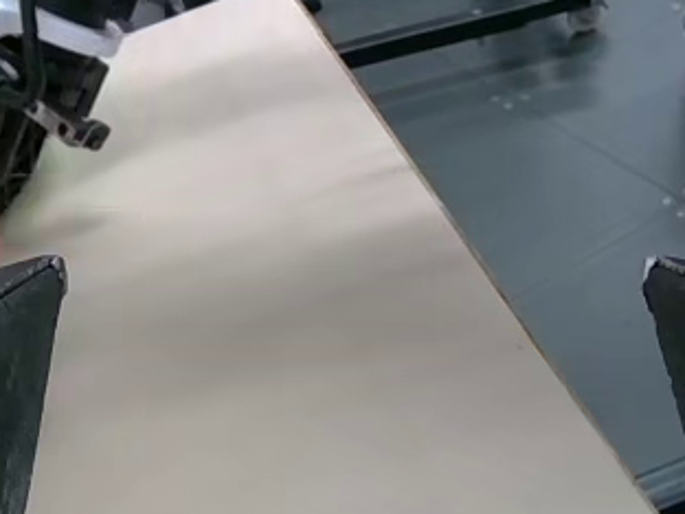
Please report the distance between the lens and the surface at (563, 403). Tell me briefly. Depth: 28.3 cm.
What distance is the surface at (88, 97) from the camera at? Tell me briefly. Somewhere near 40.8 cm.
How far back from the lens is the surface at (308, 207)? Answer in a sentence. It's about 39.4 cm away.
Find which of the surface at (312, 308) and the surface at (451, 449) lies farther from the camera. Tell me briefly. Farther: the surface at (312, 308)
Am I right that the surface at (514, 433) is closer to the camera than the surface at (279, 7), or not? Yes
How far apart are the surface at (312, 308) and the surface at (451, 449) in real space, point to point? Tell me briefly. Roughly 9.0 cm in a straight line.
